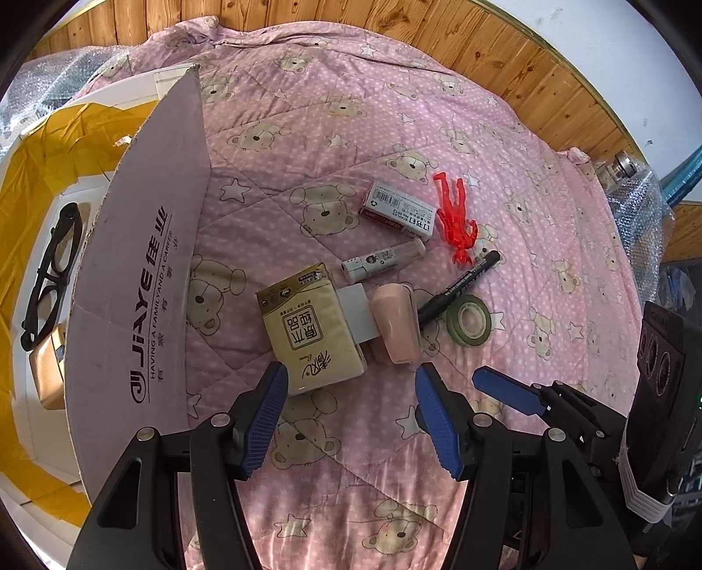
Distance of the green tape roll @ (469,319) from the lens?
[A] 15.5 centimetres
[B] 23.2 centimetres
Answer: B
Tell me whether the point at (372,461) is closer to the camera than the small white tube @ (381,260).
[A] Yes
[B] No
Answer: A
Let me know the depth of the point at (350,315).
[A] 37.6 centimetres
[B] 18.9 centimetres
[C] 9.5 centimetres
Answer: B
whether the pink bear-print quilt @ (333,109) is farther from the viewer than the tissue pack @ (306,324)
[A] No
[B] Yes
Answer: B
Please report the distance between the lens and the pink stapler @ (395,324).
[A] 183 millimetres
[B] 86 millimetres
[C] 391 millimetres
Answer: A
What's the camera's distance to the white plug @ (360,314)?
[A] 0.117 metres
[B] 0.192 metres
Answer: B
